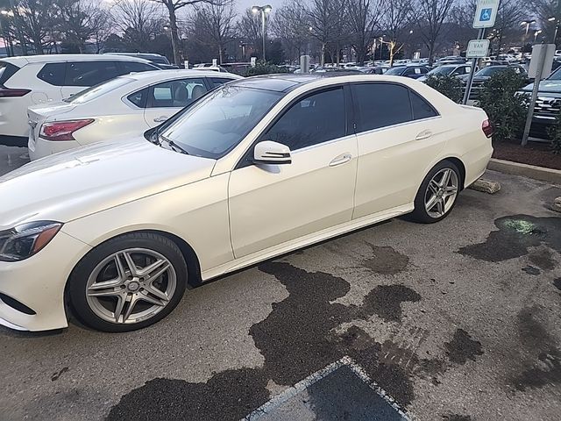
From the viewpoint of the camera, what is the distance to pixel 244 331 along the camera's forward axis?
268 centimetres

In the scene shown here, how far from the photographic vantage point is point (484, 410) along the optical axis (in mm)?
2064

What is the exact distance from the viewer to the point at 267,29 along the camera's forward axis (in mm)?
48875

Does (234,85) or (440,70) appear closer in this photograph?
(234,85)

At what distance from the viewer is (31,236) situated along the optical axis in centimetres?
225

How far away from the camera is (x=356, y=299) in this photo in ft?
9.86

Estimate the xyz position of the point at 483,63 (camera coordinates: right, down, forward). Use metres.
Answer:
(12.88, -9.32, 25.83)

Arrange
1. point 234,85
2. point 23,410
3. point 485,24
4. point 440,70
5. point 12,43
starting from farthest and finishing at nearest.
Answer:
point 12,43 → point 440,70 → point 485,24 → point 234,85 → point 23,410

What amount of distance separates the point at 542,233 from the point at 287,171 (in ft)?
9.41

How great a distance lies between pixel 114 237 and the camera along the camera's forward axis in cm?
242

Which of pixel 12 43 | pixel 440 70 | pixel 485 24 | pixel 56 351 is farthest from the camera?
pixel 12 43

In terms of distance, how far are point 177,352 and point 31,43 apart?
37310 millimetres

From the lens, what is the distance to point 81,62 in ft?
23.3

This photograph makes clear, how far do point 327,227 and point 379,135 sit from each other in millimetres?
930

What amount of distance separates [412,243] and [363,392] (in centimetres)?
202

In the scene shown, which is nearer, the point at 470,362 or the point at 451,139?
the point at 470,362

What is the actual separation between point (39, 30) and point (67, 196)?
34501 millimetres

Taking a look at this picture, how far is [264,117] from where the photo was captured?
3.04 metres

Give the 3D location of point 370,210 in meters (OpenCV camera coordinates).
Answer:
(0.81, 0.00, 3.68)

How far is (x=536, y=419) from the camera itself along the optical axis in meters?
2.01

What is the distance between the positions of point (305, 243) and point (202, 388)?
4.70 ft

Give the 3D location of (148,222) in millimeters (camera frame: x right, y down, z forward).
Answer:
(-804, 72, 2480)

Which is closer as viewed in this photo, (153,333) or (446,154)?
(153,333)
